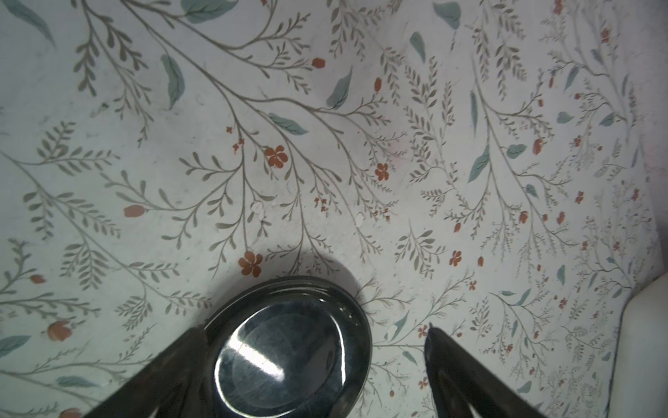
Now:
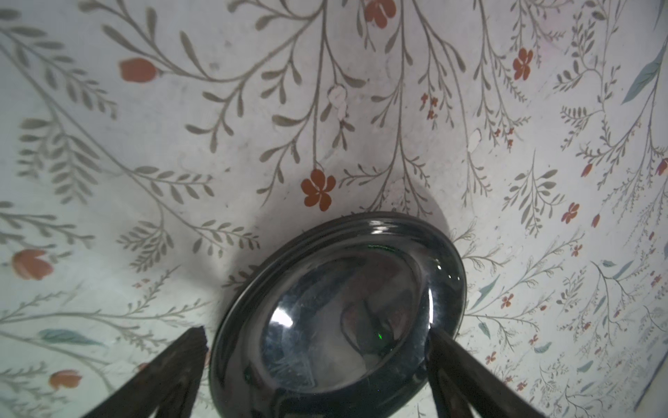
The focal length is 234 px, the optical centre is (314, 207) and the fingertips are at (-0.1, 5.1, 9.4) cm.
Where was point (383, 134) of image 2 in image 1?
[291, 224]
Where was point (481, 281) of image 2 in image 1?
[394, 317]
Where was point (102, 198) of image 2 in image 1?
[107, 284]
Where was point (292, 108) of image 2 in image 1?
[228, 217]
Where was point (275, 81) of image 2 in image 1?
[216, 205]
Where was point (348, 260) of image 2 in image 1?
[276, 309]
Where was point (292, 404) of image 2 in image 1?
out of view
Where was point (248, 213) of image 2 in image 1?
[203, 283]
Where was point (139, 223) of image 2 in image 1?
[130, 297]
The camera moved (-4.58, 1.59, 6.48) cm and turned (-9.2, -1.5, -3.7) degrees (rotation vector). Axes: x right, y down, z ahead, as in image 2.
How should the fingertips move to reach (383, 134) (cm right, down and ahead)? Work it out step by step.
In image 1: (291, 224)
Lens distortion: small
Without the rotation = (291, 224) rotated by (9.2, 1.5, 3.7) degrees = (297, 185)
Shift in x = 297 - 383 = -86 px
Pixels from centre = 297 - 314 = -17 px
Depth = (focal length * move right - pixels from centre * move ahead) / shift = (234 * (-4.58) - (-17) * 6.48) / (-86) = (-1071.72 - (-110.16)) / (-86) = -961.56 / (-86) = 11.2 cm
Right of the camera ~ 3.3 cm
Down from the camera ~ -3.3 cm
Offset = (right, down, depth) - fingertips = (3.3, -3.3, 11.2) - (-0.1, 5.1, 9.4) = (3.4, -8.4, 1.8) cm
Is that point where the fingertips would close? no
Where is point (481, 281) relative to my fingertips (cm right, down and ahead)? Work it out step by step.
In image 1: (394, 317)
Lens distortion: small
Without the rotation = (394, 317) rotated by (9.2, 1.5, 3.7) degrees = (390, 279)
Shift in x = 390 - 481 = -91 px
Pixels from centre = 390 - 314 = 76 px
Depth = (focal length * move right - pixels from centre * move ahead) / shift = (234 * (-4.58) - 76 * 6.48) / (-91) = (-1071.72 - 492.48) / (-91) = -1564.2 / (-91) = 17.2 cm
Right of the camera ~ 12.4 cm
Down from the camera ~ 5.1 cm
Offset = (right, down, depth) - fingertips = (12.4, 5.1, 17.2) - (-0.1, 5.1, 9.4) = (12.5, 0.0, 7.8) cm
Is that point where the fingertips would close? no
